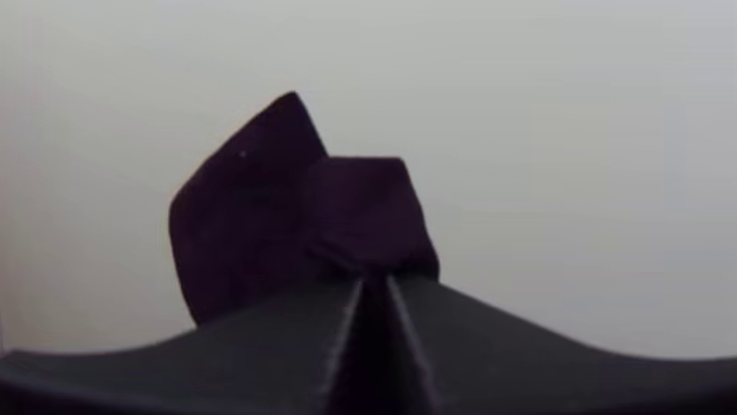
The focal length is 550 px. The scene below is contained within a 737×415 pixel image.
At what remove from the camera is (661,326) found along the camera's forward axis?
51.9 cm

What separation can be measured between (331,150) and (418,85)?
0.10 metres

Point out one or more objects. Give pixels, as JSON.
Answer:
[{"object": "shirt", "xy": [299, 213]}]

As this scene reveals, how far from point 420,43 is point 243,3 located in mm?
180

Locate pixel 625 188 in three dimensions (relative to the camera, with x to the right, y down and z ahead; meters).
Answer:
(0.248, -0.013, 0.490)

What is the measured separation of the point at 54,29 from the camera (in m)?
0.55

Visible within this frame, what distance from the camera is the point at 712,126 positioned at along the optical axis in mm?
457

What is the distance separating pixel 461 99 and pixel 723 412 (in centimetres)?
47.4

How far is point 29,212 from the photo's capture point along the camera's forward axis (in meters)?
0.63

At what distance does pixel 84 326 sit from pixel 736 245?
0.79 m

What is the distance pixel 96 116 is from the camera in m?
0.57

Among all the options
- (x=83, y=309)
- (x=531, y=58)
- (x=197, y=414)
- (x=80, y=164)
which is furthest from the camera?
(x=83, y=309)

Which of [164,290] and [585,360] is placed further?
[164,290]

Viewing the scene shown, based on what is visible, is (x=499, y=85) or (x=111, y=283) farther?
(x=111, y=283)

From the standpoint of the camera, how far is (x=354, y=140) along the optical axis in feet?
1.72

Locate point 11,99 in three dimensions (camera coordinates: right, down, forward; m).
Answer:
(-0.460, -0.124, 0.588)

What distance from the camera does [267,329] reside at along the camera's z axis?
0.07 m

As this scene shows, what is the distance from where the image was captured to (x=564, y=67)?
0.47m
